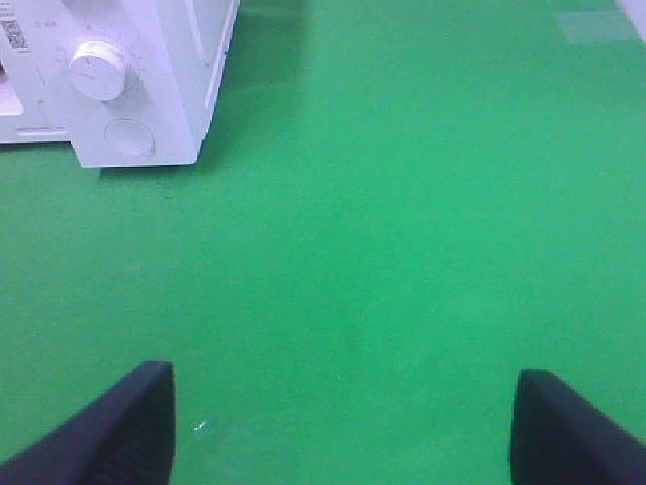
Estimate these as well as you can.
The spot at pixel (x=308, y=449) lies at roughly 37.6 cm from the camera.
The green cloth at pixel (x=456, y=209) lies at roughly 49.2 cm from the camera.
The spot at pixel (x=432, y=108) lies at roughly 57.5 cm from the camera.
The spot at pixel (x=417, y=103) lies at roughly 58.2 cm from the camera.
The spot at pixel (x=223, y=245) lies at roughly 48.6 cm from the camera.
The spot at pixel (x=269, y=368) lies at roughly 41.4 cm from the camera.
